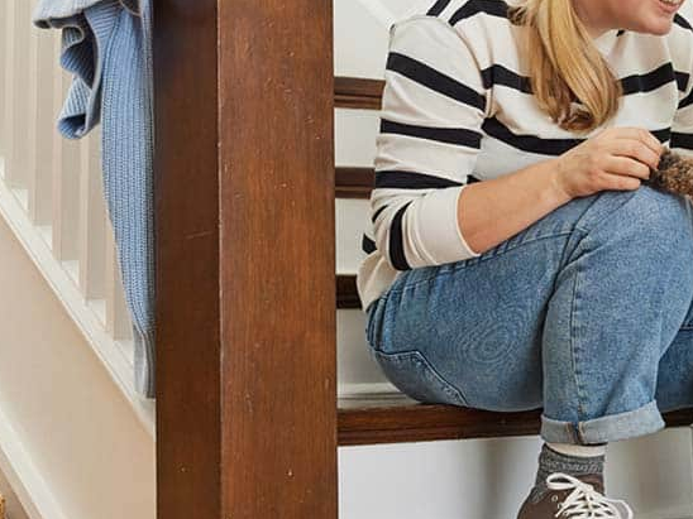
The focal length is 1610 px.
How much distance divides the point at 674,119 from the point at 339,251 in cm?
57

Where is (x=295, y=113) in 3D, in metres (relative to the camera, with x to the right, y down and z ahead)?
(-0.05, -0.14, 1.59)

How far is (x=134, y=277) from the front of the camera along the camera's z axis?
1.68 m

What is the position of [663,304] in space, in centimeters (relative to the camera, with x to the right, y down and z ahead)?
(37, 5, 188)

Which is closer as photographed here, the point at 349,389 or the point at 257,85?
the point at 257,85

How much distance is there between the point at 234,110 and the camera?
5.10 ft

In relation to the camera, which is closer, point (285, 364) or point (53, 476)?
point (285, 364)

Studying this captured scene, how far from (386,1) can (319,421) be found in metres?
1.42

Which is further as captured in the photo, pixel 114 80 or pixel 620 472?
pixel 620 472

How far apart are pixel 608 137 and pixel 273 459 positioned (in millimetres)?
578

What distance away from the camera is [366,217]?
2.47 metres

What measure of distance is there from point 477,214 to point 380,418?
28 centimetres

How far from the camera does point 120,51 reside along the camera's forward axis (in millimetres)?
1692

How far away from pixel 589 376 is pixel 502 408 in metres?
0.20

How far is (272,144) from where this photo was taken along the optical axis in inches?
62.1

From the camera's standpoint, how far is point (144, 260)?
1690mm

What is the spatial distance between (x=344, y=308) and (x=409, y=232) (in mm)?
373

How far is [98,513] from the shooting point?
1941 mm

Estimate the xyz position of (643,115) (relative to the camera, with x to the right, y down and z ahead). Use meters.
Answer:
(0.39, -0.19, 2.11)

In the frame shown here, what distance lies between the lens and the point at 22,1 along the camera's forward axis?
84.7 inches

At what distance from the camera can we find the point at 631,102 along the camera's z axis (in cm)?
210
